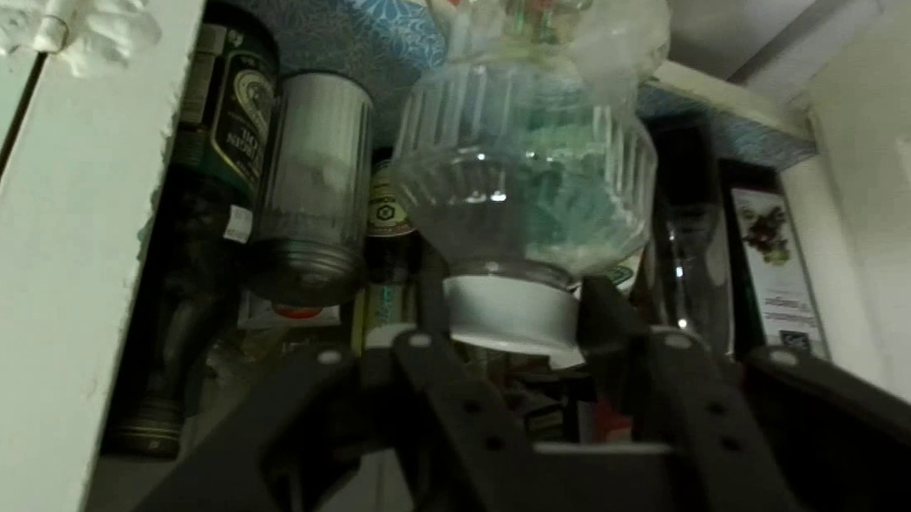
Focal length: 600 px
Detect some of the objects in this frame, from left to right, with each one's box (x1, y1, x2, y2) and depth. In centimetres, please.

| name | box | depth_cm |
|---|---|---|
| dark glass bottle | [103, 2, 277, 459] | 27.9 |
| glass jar | [246, 72, 373, 307] | 33.8 |
| soy sauce bottle | [364, 147, 422, 334] | 42.5 |
| dark glass bottle | [644, 114, 733, 354] | 38.3 |
| dark glass bottle | [719, 159, 828, 359] | 41.1 |

